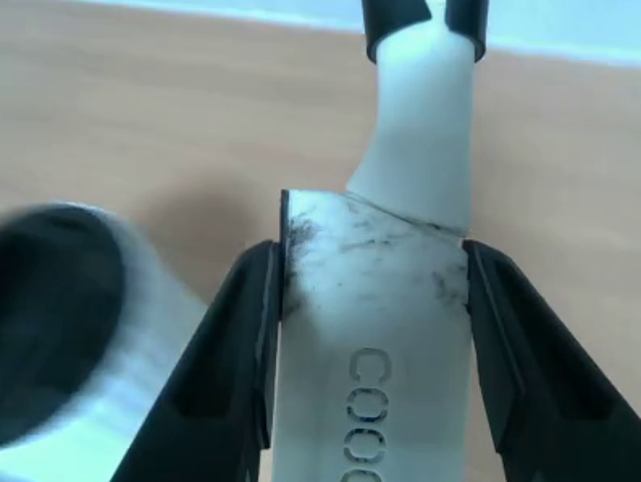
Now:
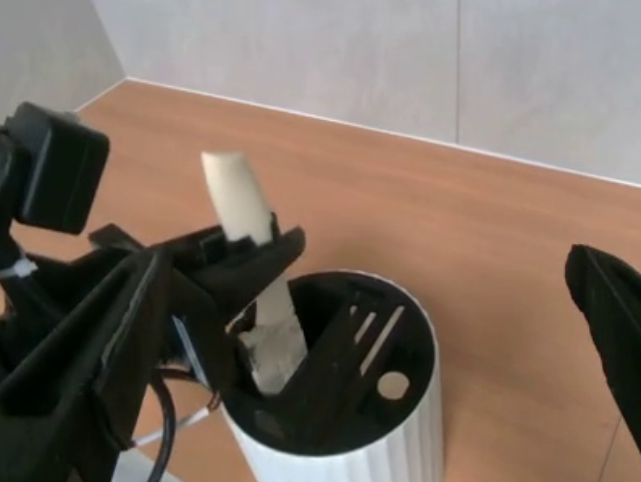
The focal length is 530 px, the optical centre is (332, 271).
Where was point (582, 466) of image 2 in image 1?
hidden
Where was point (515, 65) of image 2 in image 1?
out of view
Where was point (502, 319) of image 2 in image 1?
hidden
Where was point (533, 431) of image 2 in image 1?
hidden
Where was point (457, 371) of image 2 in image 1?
hidden
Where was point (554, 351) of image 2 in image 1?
hidden
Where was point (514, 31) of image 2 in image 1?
out of view
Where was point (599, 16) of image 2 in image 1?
out of view
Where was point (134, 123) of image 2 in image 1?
out of view
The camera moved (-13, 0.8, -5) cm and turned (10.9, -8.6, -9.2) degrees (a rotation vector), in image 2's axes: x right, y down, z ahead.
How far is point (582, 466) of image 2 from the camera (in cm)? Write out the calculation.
Match in image 1: hidden, so can't triangulate
Depth ≈ 47.1 cm
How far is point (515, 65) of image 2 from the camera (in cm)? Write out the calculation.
Match in image 1: out of view, so can't triangulate
Depth ≈ 68.6 cm
